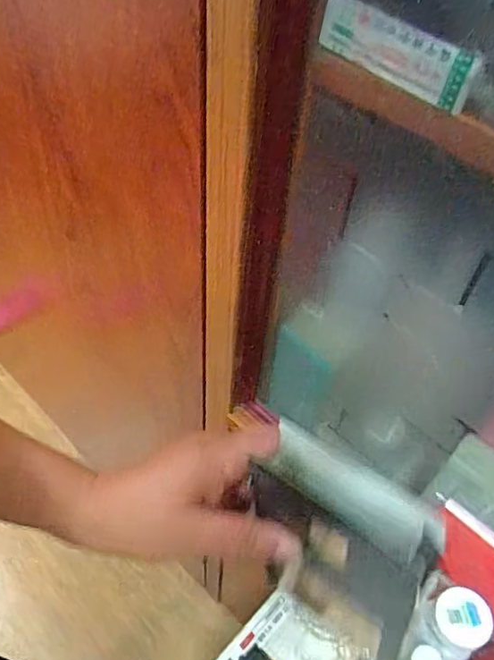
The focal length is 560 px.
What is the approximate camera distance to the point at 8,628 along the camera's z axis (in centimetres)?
114.3

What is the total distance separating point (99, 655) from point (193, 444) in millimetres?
1026

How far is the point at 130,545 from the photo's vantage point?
12.65 inches

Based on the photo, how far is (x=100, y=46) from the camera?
18.42 inches

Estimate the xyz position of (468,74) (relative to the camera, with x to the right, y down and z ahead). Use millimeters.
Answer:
(98, -113, 254)

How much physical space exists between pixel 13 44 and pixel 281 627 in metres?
0.597

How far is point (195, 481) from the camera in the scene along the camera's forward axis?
31.6 centimetres

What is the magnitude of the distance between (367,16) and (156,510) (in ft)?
0.908

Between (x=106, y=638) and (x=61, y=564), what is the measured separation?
20.2cm

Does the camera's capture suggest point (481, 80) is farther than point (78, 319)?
No

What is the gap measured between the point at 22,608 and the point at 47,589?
0.197ft

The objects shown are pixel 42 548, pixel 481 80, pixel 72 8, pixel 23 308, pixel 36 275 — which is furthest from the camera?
pixel 23 308

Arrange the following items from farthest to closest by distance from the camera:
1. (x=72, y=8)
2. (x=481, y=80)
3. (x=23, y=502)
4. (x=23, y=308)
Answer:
(x=23, y=308)
(x=72, y=8)
(x=23, y=502)
(x=481, y=80)

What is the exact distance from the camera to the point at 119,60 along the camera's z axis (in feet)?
1.538

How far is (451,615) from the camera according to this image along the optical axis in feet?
1.277

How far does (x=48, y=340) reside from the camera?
1601 millimetres

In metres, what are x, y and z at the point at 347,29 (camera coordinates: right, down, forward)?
(0.048, -0.144, 0.275)

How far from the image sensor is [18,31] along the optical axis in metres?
0.538

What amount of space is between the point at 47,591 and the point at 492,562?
3.398 feet

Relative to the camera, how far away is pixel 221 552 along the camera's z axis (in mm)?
320

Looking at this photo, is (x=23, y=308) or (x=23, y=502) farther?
(x=23, y=308)

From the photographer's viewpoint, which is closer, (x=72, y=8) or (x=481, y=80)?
(x=481, y=80)

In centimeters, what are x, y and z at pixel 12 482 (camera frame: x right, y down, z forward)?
(-13.6, 8.9, 32.1)
